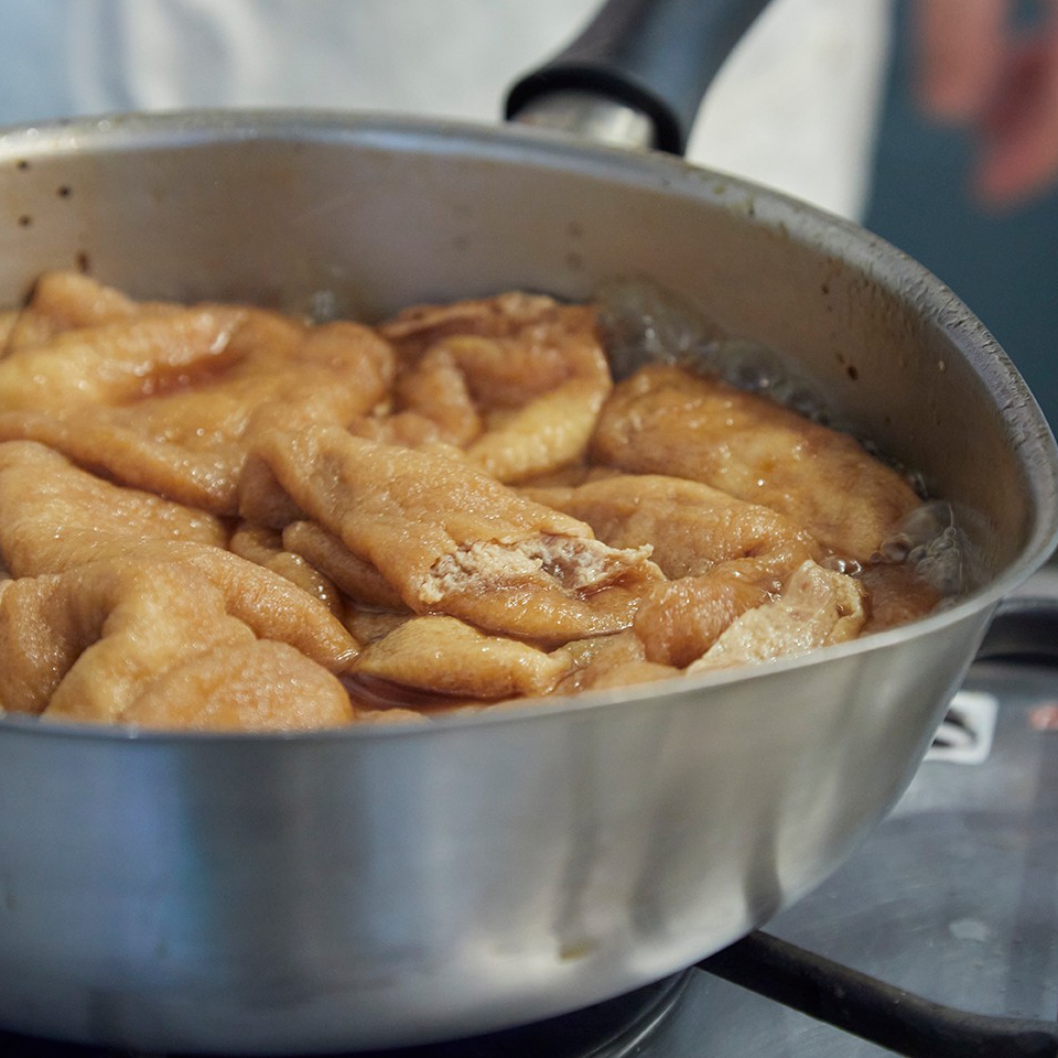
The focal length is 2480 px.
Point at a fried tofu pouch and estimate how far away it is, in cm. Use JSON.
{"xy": [457, 538], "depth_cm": 44.5}
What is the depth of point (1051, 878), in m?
0.47
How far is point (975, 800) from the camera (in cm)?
48.6
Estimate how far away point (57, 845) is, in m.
0.36
